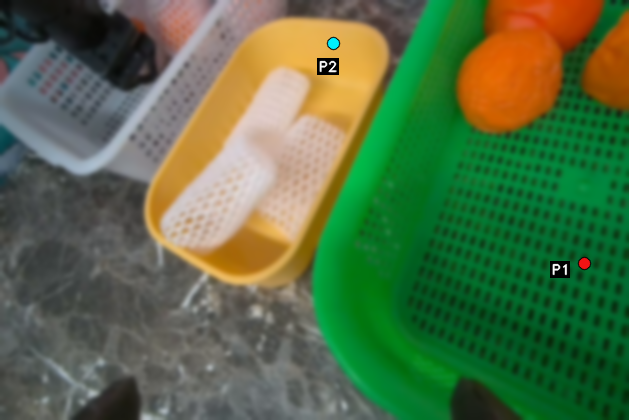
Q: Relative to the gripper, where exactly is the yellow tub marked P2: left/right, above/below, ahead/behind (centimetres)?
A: It's 3.8 cm to the right, 8.2 cm up and 29.5 cm forward.
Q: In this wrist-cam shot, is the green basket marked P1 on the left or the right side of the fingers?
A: Right!
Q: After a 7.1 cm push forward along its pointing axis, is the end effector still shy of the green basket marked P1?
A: Yes.
